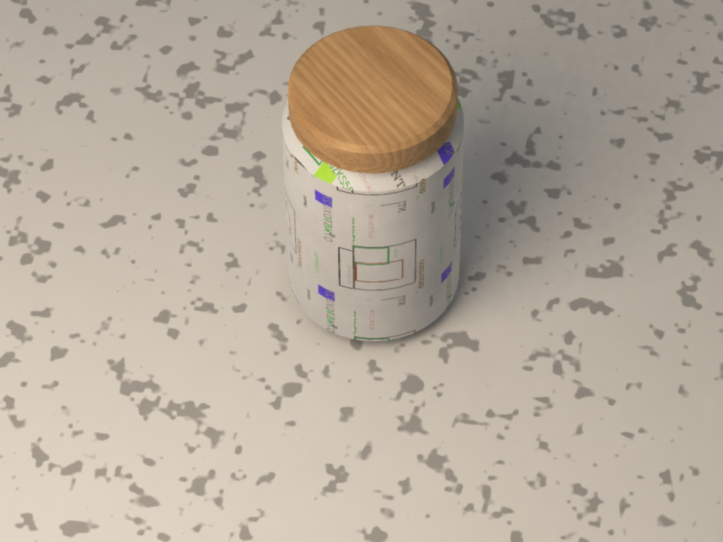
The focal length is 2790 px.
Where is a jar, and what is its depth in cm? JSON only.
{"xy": [373, 182], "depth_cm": 99.6}
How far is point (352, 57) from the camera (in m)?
1.009
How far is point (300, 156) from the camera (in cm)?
100.5
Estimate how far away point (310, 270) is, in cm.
105.0
